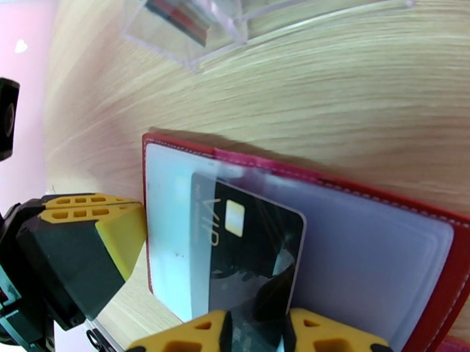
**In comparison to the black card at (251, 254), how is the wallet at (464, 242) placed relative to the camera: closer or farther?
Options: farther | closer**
closer

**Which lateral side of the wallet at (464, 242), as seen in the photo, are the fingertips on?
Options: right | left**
left

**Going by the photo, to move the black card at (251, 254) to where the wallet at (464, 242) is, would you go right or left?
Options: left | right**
right

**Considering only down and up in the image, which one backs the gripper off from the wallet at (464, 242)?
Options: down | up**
down

